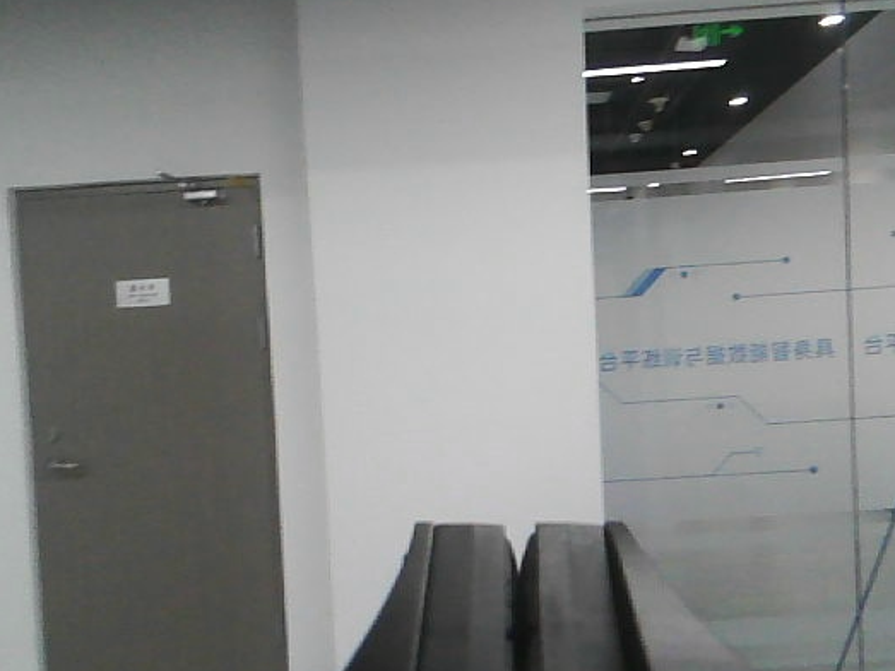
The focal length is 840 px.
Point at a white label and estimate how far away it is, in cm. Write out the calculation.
Pixel: (142, 290)
Endpoints: (115, 292), (170, 292)
Span in pixels = 170 − 115 = 55 px
True span ≈ 22.5 cm
Depth = focal length × true span / span in pixels = 840 × 22.5 / 55 = 343.6 cm
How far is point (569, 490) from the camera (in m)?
3.251
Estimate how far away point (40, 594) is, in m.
3.541
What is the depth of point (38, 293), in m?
3.506
